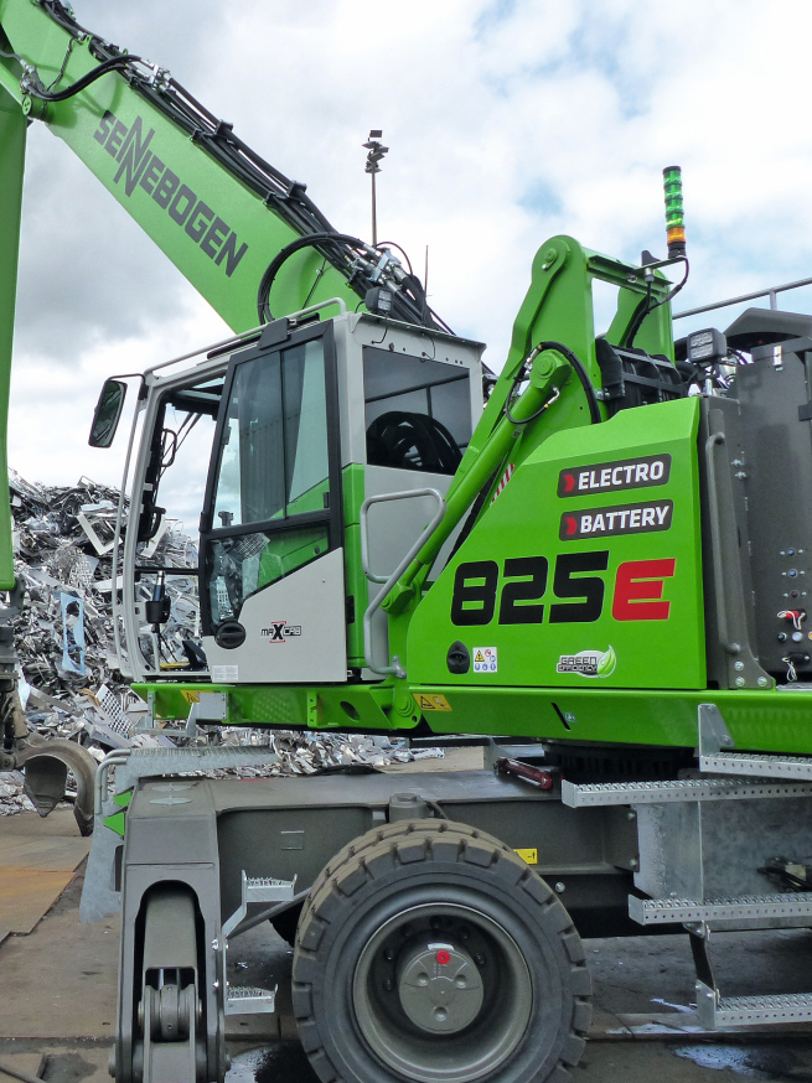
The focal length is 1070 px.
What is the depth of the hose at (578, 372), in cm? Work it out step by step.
Edges: (542, 341), (601, 420)
Physical span ≈ 43.2 cm
Apparent span = √((601 - 542)² + (420 - 341)²) = 99 px
Depth = focal length × physical span / apparent span = 1070 × 43.2 / 99 = 466.9 cm
